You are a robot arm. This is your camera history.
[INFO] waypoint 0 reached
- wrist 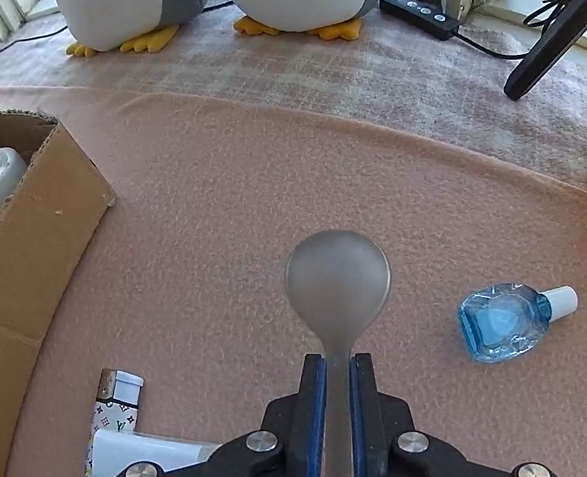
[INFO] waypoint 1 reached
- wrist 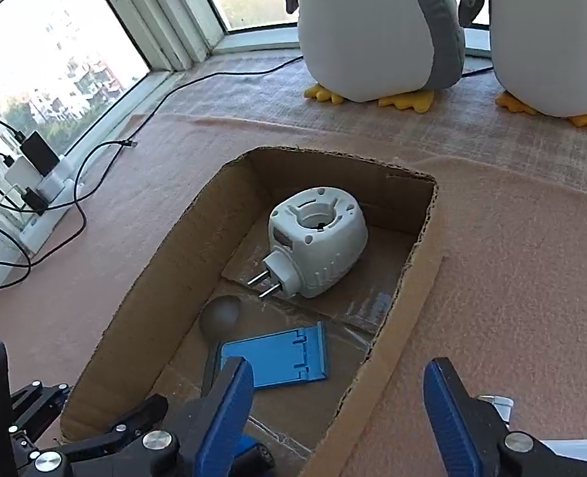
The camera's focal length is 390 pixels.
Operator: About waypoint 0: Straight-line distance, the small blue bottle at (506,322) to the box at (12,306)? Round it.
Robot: Approximately 22 cm.
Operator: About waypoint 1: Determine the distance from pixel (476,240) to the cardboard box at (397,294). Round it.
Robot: They're about 11 cm apart.
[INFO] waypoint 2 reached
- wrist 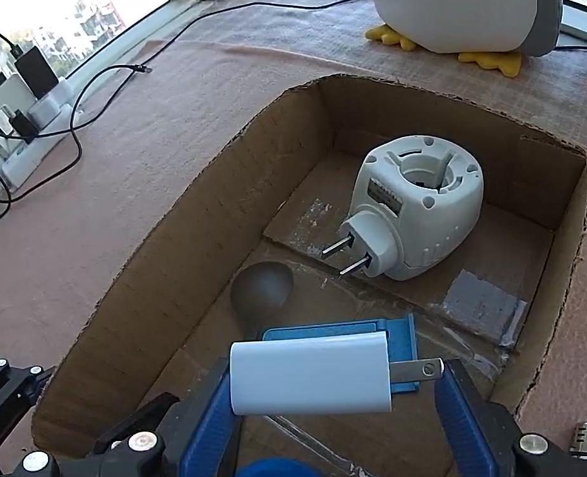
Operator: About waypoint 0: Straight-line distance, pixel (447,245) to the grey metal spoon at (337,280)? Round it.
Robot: approx 7 cm
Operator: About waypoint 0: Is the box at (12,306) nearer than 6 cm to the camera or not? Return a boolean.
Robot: false
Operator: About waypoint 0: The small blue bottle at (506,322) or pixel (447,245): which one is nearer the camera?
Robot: Looks like the small blue bottle at (506,322).
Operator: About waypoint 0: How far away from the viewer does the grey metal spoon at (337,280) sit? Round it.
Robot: It's about 13 cm away.
